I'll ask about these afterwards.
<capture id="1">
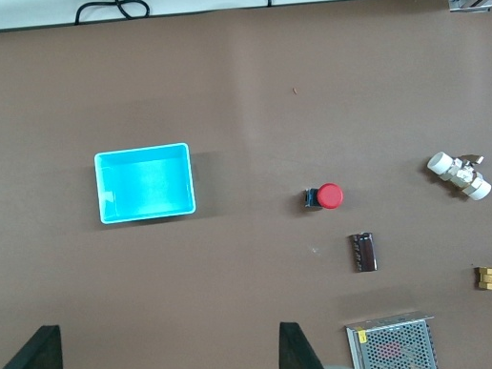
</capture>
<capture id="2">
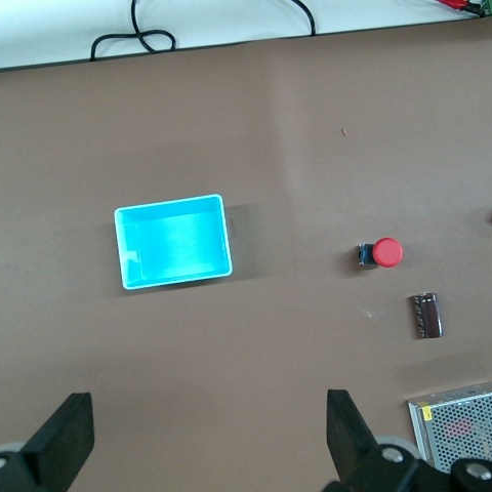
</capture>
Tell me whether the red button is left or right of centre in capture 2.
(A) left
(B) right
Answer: B
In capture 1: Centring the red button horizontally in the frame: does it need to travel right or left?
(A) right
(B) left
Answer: B
